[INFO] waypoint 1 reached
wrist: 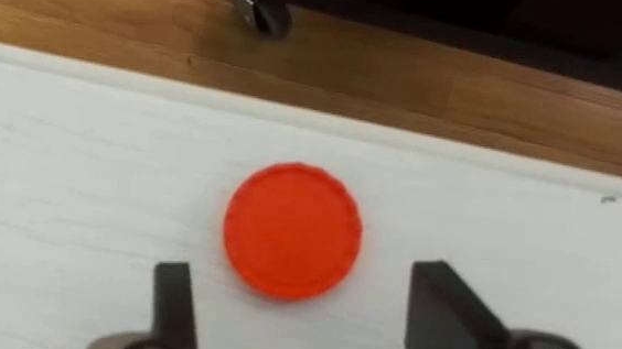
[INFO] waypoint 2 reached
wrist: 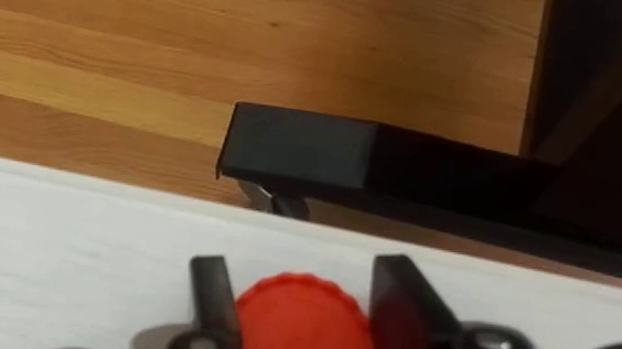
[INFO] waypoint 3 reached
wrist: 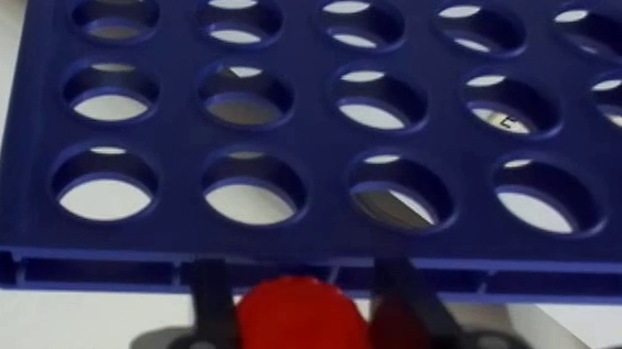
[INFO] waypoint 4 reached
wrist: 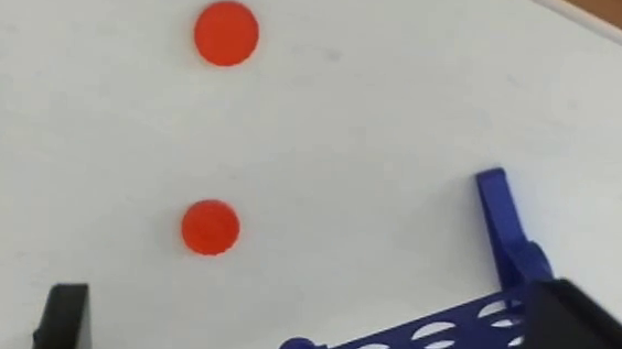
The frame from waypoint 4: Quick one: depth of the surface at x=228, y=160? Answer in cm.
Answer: around 42.3 cm
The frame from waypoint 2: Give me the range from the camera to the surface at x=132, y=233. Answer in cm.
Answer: around 17.9 cm
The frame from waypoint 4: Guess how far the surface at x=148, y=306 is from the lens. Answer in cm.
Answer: around 44.2 cm
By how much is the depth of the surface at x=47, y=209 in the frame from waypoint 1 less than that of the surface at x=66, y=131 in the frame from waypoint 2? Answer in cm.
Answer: 70.2 cm
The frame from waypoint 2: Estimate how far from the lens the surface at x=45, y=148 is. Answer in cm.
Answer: around 87.4 cm
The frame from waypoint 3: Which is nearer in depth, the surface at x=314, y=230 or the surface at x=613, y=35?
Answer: the surface at x=314, y=230
